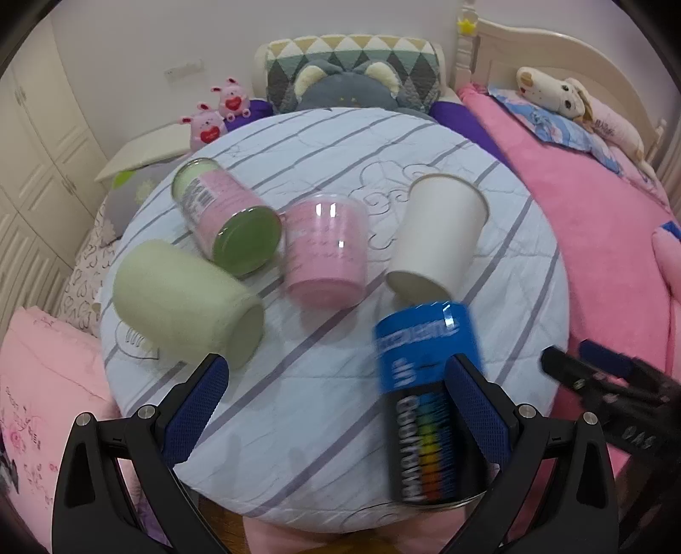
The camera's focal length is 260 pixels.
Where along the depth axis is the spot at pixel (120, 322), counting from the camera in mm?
The photo places the spot at pixel (120, 322) at a depth of 203 mm.
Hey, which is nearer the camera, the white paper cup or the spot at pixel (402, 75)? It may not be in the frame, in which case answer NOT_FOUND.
The white paper cup and the spot at pixel (402, 75) differ in depth, and the closer of them is the white paper cup.
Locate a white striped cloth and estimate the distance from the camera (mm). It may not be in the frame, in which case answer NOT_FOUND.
(306, 409), 163 mm
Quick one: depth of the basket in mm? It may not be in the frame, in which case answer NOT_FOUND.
NOT_FOUND
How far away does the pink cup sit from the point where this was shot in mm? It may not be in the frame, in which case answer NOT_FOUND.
The range from the camera to the pink cup is 168 mm.
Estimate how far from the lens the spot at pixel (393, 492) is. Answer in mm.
The depth at the spot at pixel (393, 492) is 99 mm.
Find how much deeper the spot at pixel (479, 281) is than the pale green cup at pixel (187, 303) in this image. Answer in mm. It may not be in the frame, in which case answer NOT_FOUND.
The spot at pixel (479, 281) is more remote from the camera than the pale green cup at pixel (187, 303) by 62 mm.
